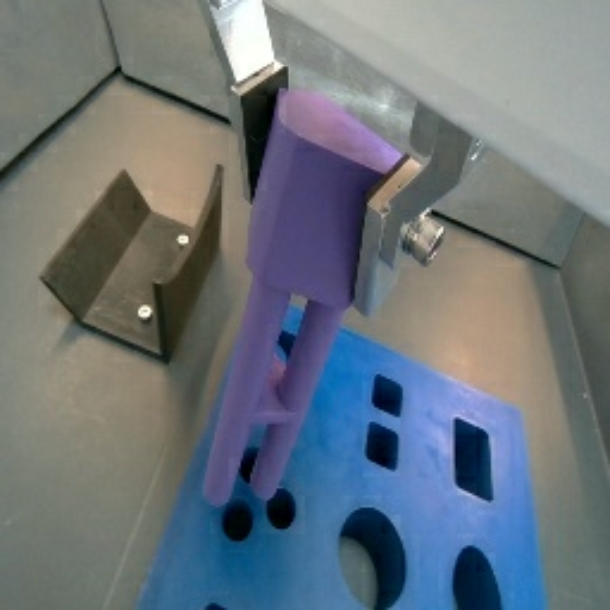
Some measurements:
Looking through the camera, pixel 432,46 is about 7 centimeters away.
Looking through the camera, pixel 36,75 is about 42 centimeters away.
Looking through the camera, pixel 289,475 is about 24 centimeters away.
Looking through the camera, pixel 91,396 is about 29 centimeters away.
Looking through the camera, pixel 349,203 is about 12 centimeters away.
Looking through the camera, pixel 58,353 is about 30 centimeters away.
